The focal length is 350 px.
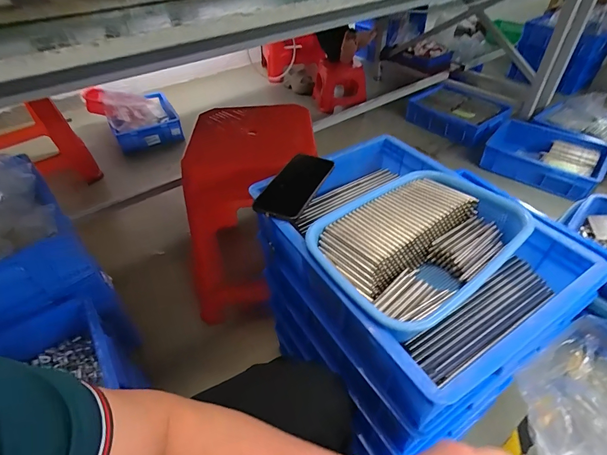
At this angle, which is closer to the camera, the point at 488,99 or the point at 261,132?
the point at 261,132

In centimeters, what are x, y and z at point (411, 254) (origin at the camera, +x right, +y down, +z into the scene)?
(15.2, 3.7, 48.5)

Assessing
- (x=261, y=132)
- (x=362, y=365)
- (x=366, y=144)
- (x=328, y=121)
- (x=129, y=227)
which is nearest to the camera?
(x=362, y=365)

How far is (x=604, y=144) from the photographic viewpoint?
136.2 cm

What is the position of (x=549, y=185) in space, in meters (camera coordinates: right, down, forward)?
(0.923, -0.157, 1.297)

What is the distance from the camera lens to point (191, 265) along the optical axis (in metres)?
1.134

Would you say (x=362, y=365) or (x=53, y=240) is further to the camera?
(x=53, y=240)

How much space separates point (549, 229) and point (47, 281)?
817 mm

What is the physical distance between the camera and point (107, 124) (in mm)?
1534

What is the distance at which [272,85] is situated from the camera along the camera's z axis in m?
2.079

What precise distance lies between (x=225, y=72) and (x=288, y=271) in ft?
6.555

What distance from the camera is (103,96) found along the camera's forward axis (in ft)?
4.876

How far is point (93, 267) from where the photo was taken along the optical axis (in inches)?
27.80

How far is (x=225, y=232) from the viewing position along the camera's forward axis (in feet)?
3.797

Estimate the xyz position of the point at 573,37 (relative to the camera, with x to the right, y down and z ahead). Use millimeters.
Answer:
(1097, -771, 1401)

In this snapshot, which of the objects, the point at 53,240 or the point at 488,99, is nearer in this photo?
the point at 53,240

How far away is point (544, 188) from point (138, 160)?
1757 millimetres

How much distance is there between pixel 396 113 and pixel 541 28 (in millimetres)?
998

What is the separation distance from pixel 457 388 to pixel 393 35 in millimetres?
2261

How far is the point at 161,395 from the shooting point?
1.068ft

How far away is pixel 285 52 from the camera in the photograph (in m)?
2.108

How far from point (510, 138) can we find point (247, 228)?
3.933 ft

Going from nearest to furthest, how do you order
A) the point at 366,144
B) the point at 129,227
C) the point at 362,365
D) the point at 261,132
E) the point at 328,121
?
1. the point at 362,365
2. the point at 366,144
3. the point at 261,132
4. the point at 129,227
5. the point at 328,121
